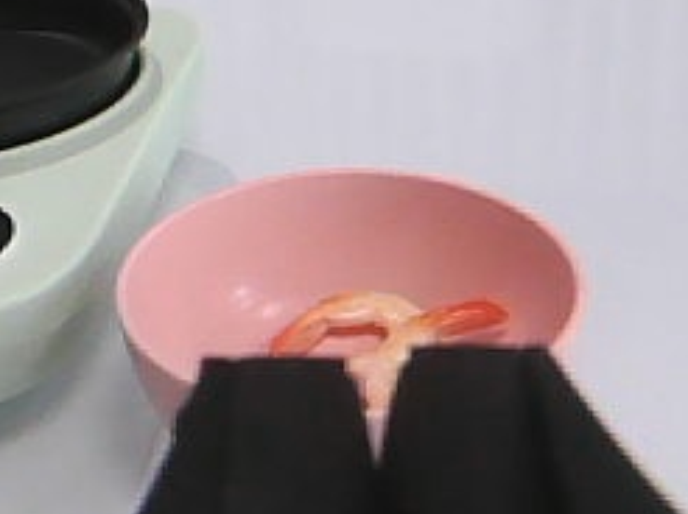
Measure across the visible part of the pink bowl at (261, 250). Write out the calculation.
True span ≈ 13.2 cm
Edge pixels: (122, 317), (554, 235)
Span in the image = √((554 - 122)² + (317 - 235)²) = 440 px
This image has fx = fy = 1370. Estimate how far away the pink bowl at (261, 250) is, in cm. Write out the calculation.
Distance from the camera = focal length × true span / span in the image = 1370 × 13.2 / 440 = 41.1 cm
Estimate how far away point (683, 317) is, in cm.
48.4
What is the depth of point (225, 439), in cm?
9.9
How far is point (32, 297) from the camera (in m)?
0.386
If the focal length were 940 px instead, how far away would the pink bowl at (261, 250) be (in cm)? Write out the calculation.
Distance from the camera = focal length × true span / span in the image = 940 × 13.2 / 440 = 28.2 cm
